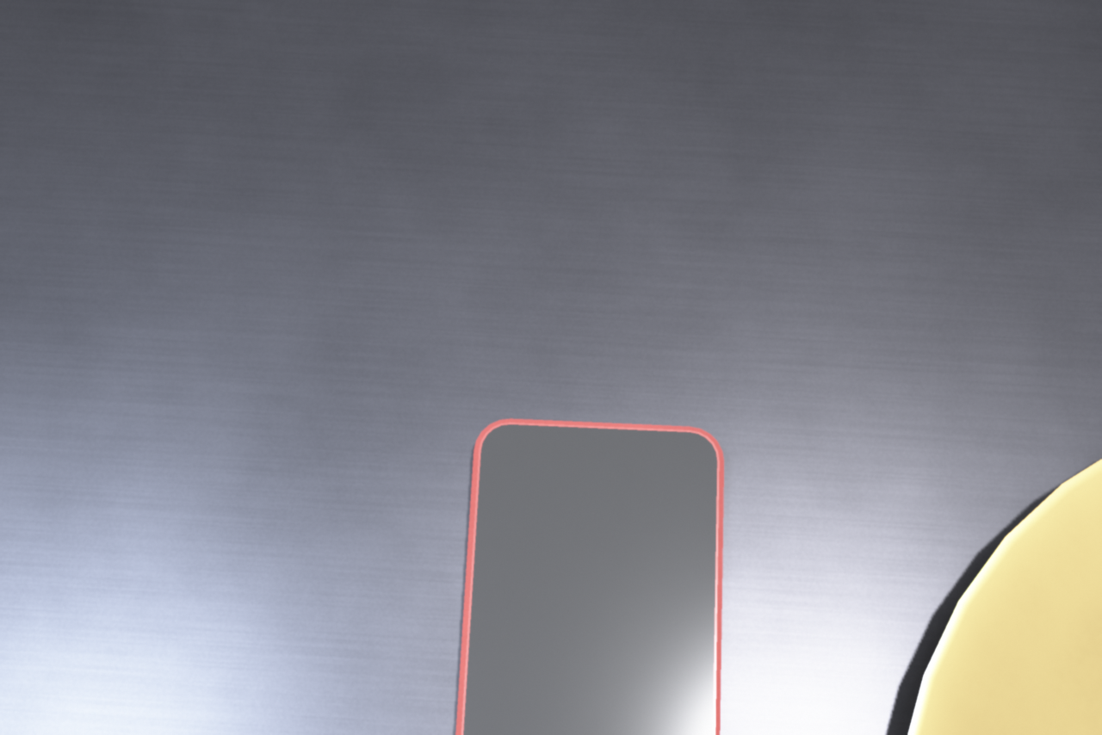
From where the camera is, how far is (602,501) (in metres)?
0.43

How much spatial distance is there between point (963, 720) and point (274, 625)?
183 mm

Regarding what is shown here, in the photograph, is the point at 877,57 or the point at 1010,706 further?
the point at 877,57

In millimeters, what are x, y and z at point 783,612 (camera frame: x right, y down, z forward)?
(63, 66, 426)

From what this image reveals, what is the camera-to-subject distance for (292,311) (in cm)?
45.3

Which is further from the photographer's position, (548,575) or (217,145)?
(217,145)

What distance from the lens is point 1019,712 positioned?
1.332ft

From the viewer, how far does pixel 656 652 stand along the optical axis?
415 mm

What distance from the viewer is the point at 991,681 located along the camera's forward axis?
0.41 meters

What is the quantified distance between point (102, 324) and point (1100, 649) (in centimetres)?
29.0

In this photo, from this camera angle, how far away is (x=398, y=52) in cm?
47.8

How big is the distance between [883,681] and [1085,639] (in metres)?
0.05

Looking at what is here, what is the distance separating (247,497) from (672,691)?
128mm

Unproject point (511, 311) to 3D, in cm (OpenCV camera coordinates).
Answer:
(-1.1, -1.6, 45.3)

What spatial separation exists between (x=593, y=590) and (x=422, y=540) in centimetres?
5.0

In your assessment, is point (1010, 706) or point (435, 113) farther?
point (435, 113)

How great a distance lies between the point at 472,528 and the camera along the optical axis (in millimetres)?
426

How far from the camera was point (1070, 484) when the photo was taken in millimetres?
416

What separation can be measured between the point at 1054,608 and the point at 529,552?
139 millimetres

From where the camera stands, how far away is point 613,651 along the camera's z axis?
1.362 ft

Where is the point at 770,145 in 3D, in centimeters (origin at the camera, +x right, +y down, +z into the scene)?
(6.5, -6.6, 46.8)
